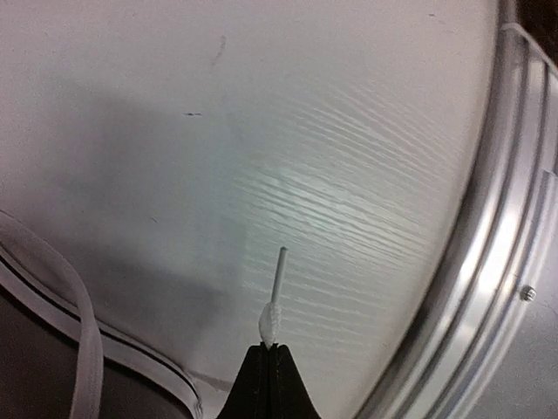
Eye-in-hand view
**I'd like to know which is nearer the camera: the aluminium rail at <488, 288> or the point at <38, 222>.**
The point at <38, 222>.

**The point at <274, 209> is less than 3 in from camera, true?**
No.

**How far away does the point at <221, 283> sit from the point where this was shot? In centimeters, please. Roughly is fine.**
13 cm.

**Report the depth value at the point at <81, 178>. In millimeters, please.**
112 mm.

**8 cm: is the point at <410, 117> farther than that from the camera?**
Yes.

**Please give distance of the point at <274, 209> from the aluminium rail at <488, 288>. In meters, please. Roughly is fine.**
0.14 m.

